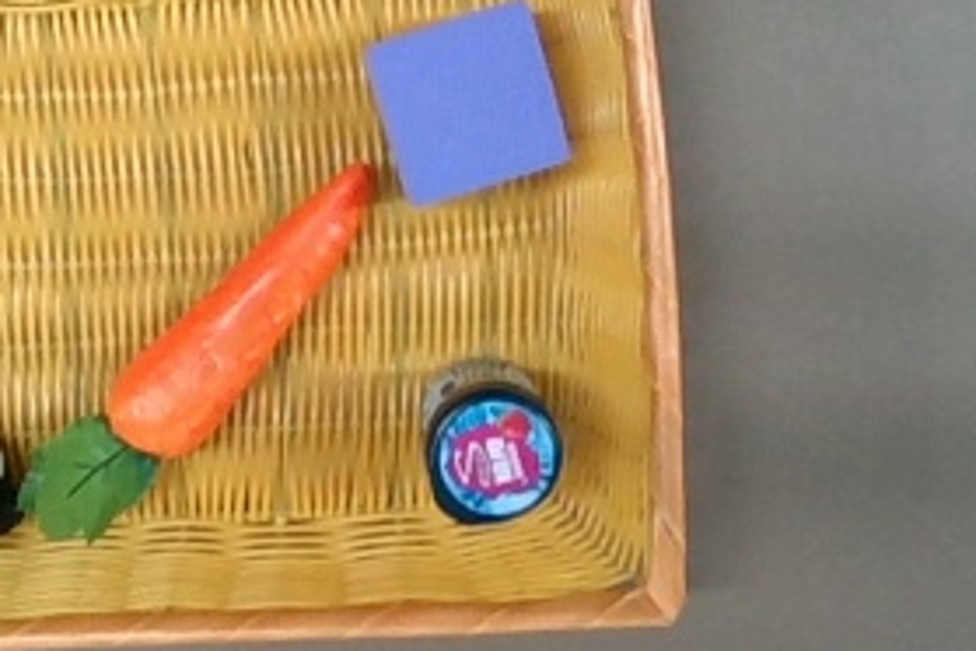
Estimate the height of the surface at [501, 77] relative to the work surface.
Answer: 67 mm.
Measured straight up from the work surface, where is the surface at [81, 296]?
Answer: 0 mm.
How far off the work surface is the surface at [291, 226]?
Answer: 30 mm.
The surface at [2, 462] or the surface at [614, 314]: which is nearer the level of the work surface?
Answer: The surface at [2, 462].
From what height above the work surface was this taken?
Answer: 553 mm.
